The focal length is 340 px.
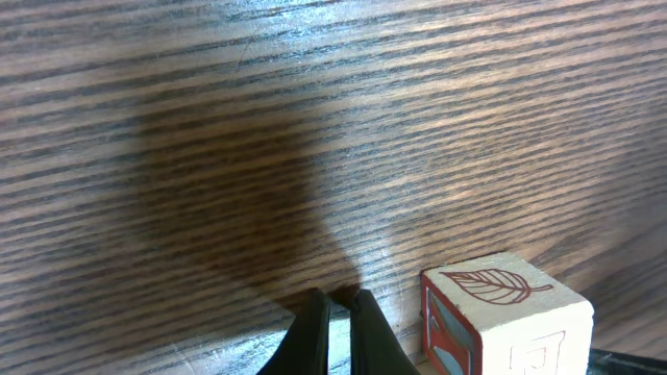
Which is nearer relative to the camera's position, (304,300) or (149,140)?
(149,140)

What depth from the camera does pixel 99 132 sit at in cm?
7.2

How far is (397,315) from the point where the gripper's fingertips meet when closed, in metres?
0.02

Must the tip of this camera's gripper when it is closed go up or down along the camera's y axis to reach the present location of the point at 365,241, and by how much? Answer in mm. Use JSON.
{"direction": "up", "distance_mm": 19}

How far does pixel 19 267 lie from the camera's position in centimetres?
7.5

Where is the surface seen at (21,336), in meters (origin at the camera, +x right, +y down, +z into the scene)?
(-0.074, 0.035, 0.079)

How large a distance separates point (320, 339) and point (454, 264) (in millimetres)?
54

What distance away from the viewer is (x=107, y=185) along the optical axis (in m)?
0.07

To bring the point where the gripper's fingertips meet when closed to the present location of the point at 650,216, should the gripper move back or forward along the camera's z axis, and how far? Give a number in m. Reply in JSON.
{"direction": "forward", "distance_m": 0.023}

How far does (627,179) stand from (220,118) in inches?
5.04

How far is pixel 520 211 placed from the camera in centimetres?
10.4

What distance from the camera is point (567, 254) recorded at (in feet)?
0.37

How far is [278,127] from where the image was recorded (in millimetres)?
80

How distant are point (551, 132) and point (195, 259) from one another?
10.5 centimetres

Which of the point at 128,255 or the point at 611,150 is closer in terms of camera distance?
the point at 128,255

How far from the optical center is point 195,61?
7.2 cm

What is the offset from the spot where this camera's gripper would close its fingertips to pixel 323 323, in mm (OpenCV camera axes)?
(-1, -4, -22)

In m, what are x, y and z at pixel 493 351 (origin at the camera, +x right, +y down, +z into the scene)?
(0.036, 0.037, 0.075)

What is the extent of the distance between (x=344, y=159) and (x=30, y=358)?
9.0cm

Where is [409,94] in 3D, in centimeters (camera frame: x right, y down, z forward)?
(1.9, -2.4, 8.5)

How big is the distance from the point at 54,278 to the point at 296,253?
0.06 meters

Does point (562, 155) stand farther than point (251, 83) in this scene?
Yes

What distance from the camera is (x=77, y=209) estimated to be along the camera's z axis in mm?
75

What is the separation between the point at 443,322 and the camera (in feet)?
0.30

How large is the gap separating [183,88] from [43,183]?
3.6 cm
